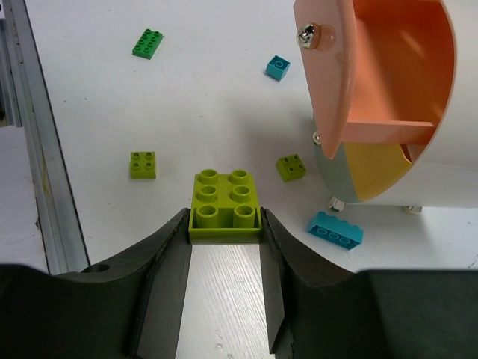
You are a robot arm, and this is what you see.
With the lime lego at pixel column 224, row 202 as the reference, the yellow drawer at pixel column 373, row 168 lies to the right in the picture.
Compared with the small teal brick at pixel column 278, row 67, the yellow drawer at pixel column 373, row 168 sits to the right in the photo.
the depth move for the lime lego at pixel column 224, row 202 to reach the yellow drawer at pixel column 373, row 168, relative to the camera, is farther
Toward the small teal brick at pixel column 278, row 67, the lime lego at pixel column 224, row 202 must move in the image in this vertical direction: up.
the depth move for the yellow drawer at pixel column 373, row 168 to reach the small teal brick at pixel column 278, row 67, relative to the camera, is farther
